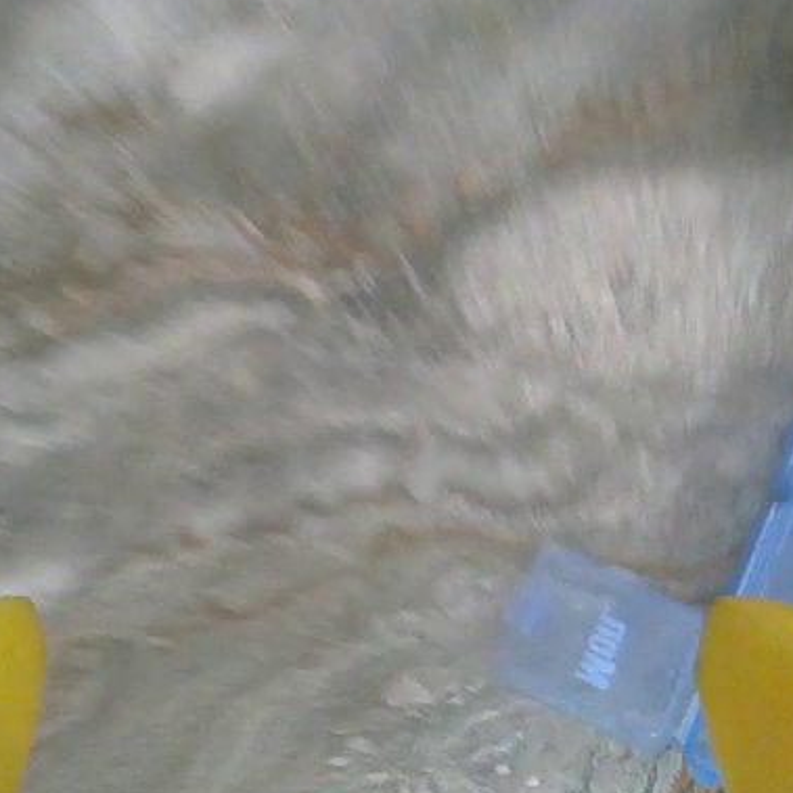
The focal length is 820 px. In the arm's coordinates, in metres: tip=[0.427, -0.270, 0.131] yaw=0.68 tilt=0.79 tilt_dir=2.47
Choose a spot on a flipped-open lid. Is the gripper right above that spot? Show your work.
Flipped-open lid: pixel (599, 639)
Where the gripper would land: (467, 624)
Error right in the picture ≈ 0.030 m
Error up in the picture ≈ -0.003 m
Picture right, in the arm's axes = (cos(yaw), sin(yaw)) = (cos(0.68), sin(0.68)) = (0.778, 0.629)
Picture up, in the arm's axes = (-sin(yaw), cos(yaw)) = (-0.629, 0.778)
Move = error right × picture right + error up × picture up = 0.030 × (0.778, 0.629) + (-0.003) × (-0.629, 0.778) = (0.025, 0.017) m
Target = tip + move = (0.427, -0.270) + (0.025, 0.017) = (0.452, -0.253) m
Length of the move = √(0.025² + 0.017²) = 0.030 m
Lined up (within 0.02 m)? 0.030 ≥ 0.02, so no
